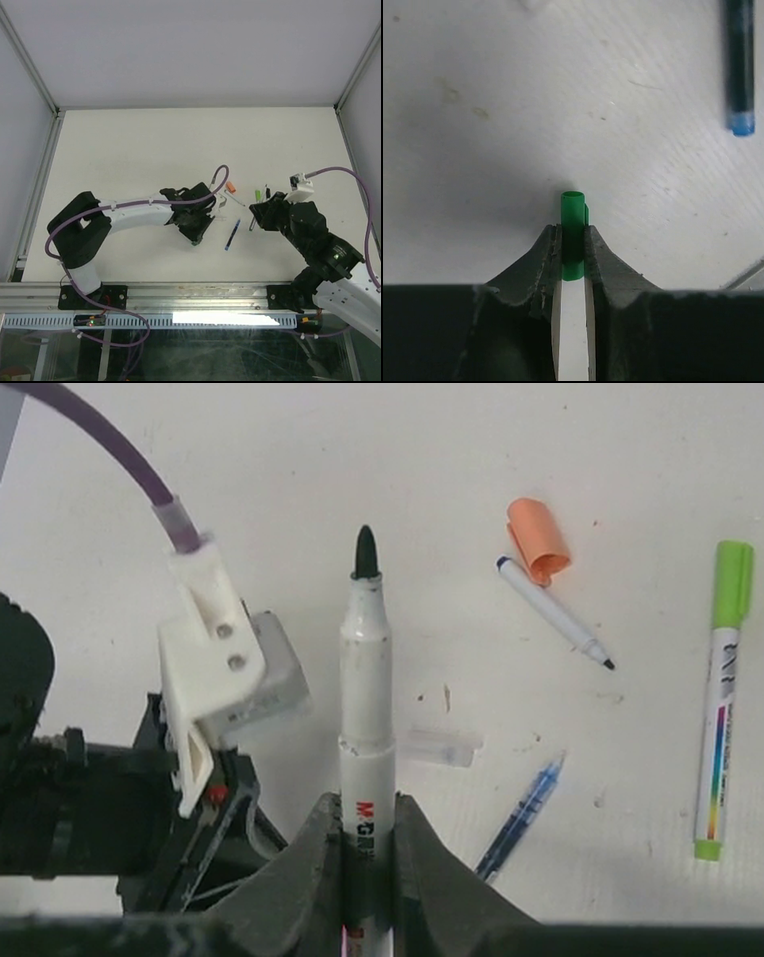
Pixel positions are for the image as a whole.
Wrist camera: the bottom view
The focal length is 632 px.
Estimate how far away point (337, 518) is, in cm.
41.7
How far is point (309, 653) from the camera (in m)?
0.404
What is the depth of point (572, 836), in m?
0.293
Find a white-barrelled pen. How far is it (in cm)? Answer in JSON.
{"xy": [365, 690], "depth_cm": 9.9}
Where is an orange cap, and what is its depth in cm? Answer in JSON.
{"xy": [538, 539], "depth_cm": 31.4}
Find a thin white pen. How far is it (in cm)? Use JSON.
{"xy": [556, 613], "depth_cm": 31.5}
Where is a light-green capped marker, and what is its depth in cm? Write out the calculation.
Position in the image: (724, 698)
Endpoints: (710, 860), (736, 542)
Apparent size = √((736 - 710)² + (860 - 542)²) = 319 px
True size ≈ 13.8 cm
Distance = focal length × true size / apparent size = 632 × 13.8 / 319 = 27.3 cm
